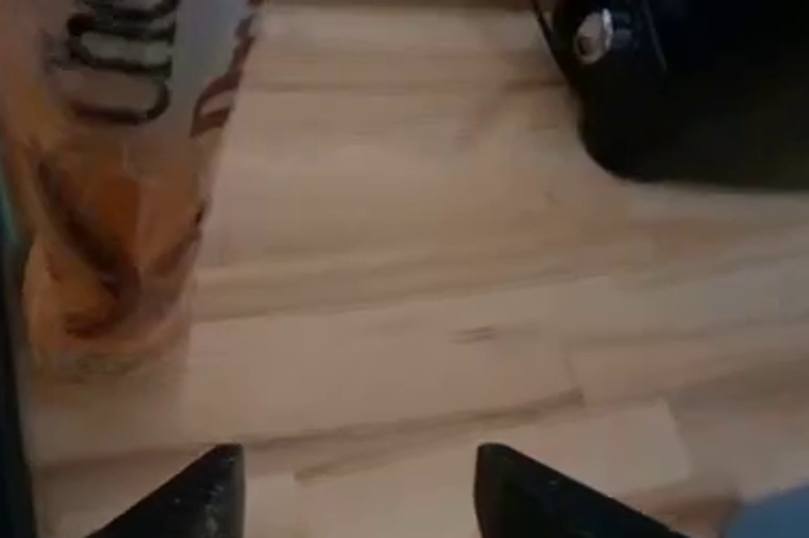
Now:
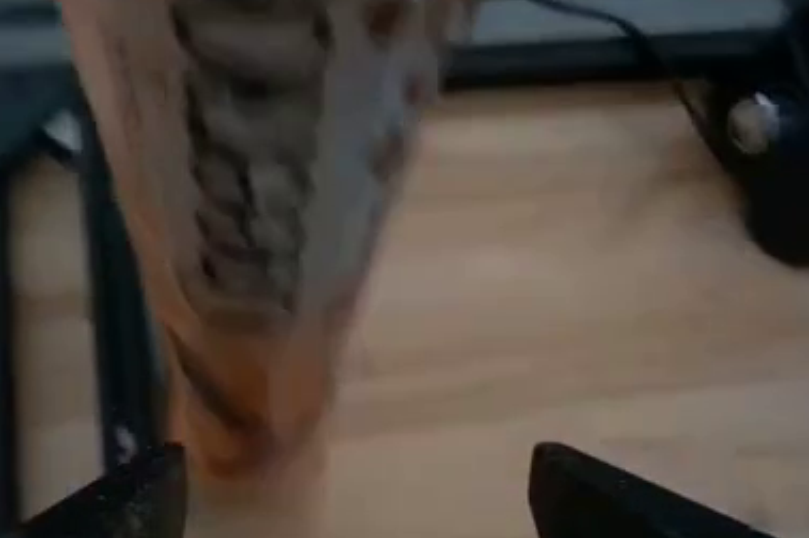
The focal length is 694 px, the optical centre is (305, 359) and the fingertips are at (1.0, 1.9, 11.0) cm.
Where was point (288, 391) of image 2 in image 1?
[159, 212]
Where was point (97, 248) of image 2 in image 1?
out of view
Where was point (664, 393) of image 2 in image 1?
[504, 287]
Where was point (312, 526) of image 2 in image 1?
[176, 404]
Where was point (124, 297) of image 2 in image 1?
out of view
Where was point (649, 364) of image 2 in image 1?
[492, 259]
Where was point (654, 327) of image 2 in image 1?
[497, 226]
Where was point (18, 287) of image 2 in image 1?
out of view
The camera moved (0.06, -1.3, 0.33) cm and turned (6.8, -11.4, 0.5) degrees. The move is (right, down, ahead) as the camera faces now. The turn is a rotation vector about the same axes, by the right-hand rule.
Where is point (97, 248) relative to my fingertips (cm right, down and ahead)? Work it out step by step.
Match in image 1: out of view, so can't triangulate
Depth by eye ≈ 29.0 cm
Right of the camera = (x − centre x) × depth / focal length = (97 − 305) × 29.0 / 694 = -8.7 cm
Down from the camera = (y − centre y) × depth / focal length = (248 − 359) × 29.0 / 694 = -4.6 cm
Offset = (right, down, depth) − fingertips = (-8.7, -4.6, 29.0) − (1.0, 1.9, 11.0) = (-9.7, -6.5, 18.0) cm
Between the fingers? no
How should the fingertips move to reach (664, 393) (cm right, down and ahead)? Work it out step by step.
Match in image 1: (504, 287)
Lens distortion: small
With the camera's turn undone = (504, 287) rotated by (-6.8, 11.4, -0.5) degrees = (663, 365)
Disparity in y = 365 − 393 = -28 px
Pixels from centre = 365 − 359 = 6 px
Depth = (focal length × move down − pixels from centre × move ahead) / disparity = (694 × (-1.3) − 6 × 0.33) / (-28) = (-902.2 − 1.98) / (-28) = -904.18 / (-28) = 32.3 cm
Right of the camera ≈ 16.9 cm
Down from the camera ≈ 1.6 cm
Offset = (right, down, depth) − fingertips = (16.9, 1.6, 32.3) − (1.0, 1.9, 11.0) = (15.9, -0.3, 21.3) cm
Between the fingers? no
